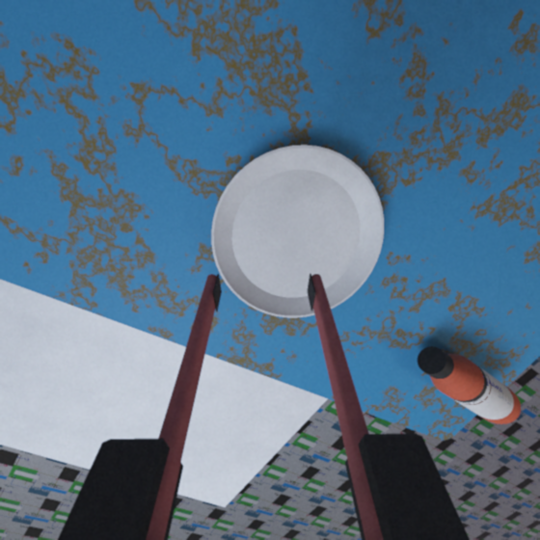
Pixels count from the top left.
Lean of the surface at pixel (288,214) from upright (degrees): 90
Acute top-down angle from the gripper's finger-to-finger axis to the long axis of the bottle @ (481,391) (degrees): 35
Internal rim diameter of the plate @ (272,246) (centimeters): 15
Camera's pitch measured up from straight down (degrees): 21
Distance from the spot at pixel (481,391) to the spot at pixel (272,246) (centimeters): 26
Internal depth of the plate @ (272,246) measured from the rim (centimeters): 1
